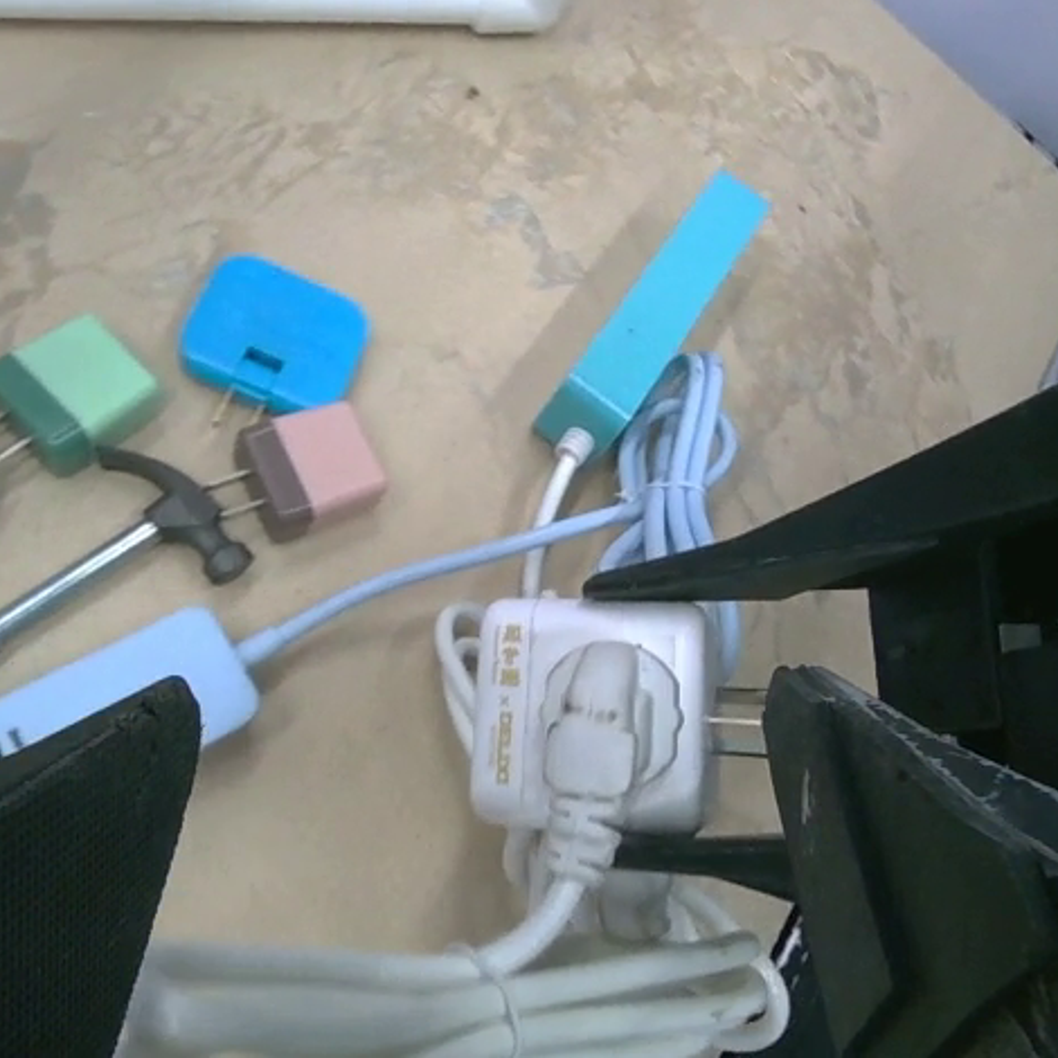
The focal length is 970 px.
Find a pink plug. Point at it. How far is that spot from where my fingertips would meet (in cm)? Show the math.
Where the fingertips would meet: at (496, 685), depth ≈ 14.8 cm
Pink plug: at (305, 451), depth ≈ 35.4 cm
Forward = object depth - fingertip depth = 35.4 - 14.8 = 20.6 cm
Right of the fingertips ≈ -8.1 cm
Down from the fingertips ≈ -5.2 cm
Distance = √(forward² + right² + down²) = √(20.6² + (-8.1)² + (-5.2)²) = 22.7 cm
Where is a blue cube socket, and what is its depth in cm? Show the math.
Pixel: (271, 332)
Edge pixels: (195, 304), (354, 373)
Size in the image = √((354 - 195)² + (373 - 304)²) = 173 px
True size ≈ 6.5 cm
Distance = focal length × true size / size in the image = 970 × 6.5 / 173 = 36.4 cm
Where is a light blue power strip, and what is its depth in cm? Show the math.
Pixel: (608, 383)
Edge pixels: (626, 298), (686, 341)
Size in the image = √((686 - 626)² + (341 - 298)²) = 74 px
True size ≈ 3.1 cm
Distance = focal length × true size / size in the image = 970 × 3.1 / 74 = 40.6 cm
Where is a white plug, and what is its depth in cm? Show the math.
Pixel: (543, 669)
Edge pixels: (476, 711), (707, 721)
Size in the image = √((707 - 476)² + (721 - 711)²) = 231 px
True size ≈ 5.6 cm
Distance = focal length × true size / size in the image = 970 × 5.6 / 231 = 23.5 cm
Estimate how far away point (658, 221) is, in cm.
49.3
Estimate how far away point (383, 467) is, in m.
0.391
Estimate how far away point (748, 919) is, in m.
0.380
